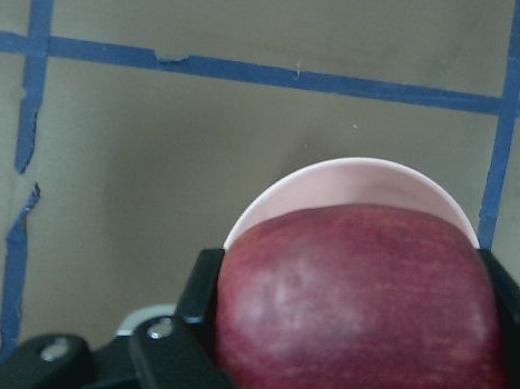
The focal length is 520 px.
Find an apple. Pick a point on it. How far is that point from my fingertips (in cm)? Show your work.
Where the fingertips would meet: pixel (343, 277), depth ≈ 15.9 cm
Apple: pixel (355, 309), depth ≈ 11.5 cm
Ahead = object depth − fingertip depth = 11.5 − 15.9 = -4.4 cm
Right of the fingertips ≈ -0.1 cm
Down from the fingertips ≈ -0.4 cm
Straight-line distance = √(ahead² + right² + down²) = √((-4.4)² + (-0.1)² + (-0.4)²) = 4.4 cm
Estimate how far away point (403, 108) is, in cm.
27.8
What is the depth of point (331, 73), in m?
0.271
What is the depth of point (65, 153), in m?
0.257
